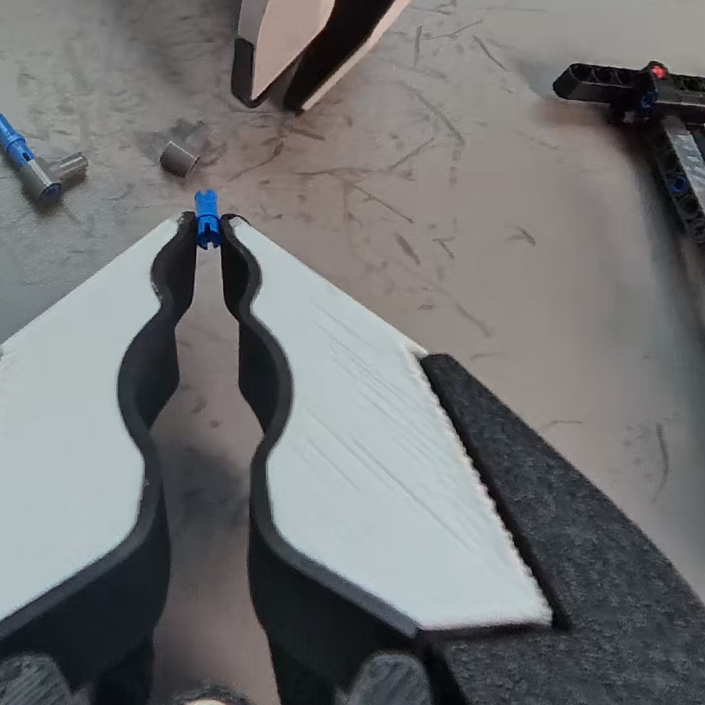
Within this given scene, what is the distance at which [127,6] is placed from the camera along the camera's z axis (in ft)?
0.58

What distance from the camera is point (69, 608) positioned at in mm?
64

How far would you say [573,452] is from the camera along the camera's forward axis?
7.68 inches

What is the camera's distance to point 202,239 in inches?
5.47

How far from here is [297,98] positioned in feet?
0.59

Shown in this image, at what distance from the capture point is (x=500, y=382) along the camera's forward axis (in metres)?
0.19

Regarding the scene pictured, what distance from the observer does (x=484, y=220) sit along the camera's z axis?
204 millimetres
